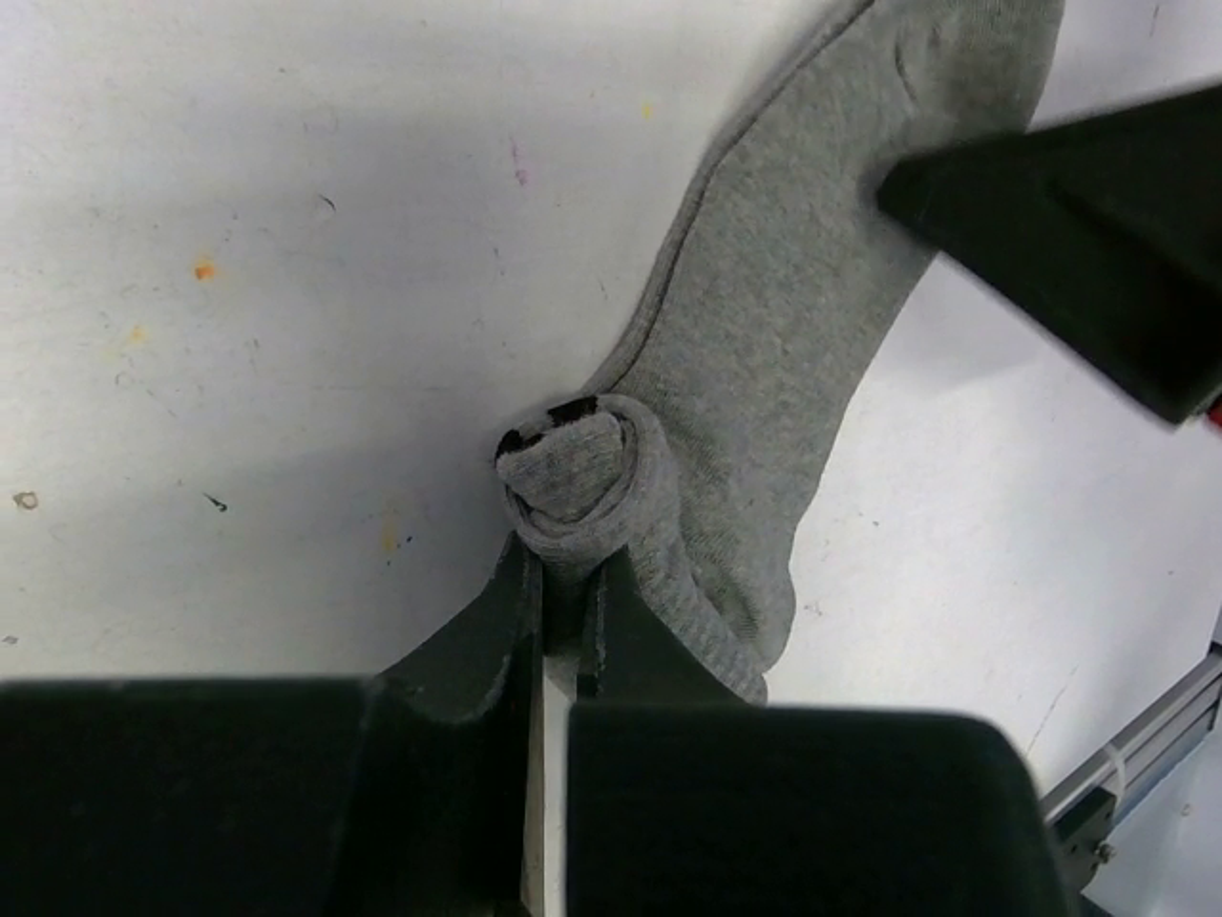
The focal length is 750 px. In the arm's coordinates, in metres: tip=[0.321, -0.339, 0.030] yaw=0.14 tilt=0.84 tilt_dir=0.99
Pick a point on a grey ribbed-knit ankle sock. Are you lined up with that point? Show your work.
Grey ribbed-knit ankle sock: at (766, 333)
Spot straight below the gripper: (530, 523)
Gap right in the picture ≈ 0.059 m
Gap up in the picture ≈ 0.038 m
Picture right, in the arm's axes = (cos(yaw), sin(yaw)) = (cos(0.14), sin(0.14)) = (0.990, 0.140)
Picture up, in the arm's axes = (-sin(yaw), cos(yaw)) = (-0.140, 0.990)
Move = gap right × picture right + gap up × picture up = 0.059 × (0.990, 0.140) + 0.038 × (-0.140, 0.990) = (0.053, 0.046) m
Goal = tip + move = (0.321, -0.339) + (0.053, 0.046) = (0.374, -0.293) m
Length of the move = √(0.053² + 0.046²) = 0.070 m
Lined up (within 0.02 m)? 0.070 ≥ 0.02, so no
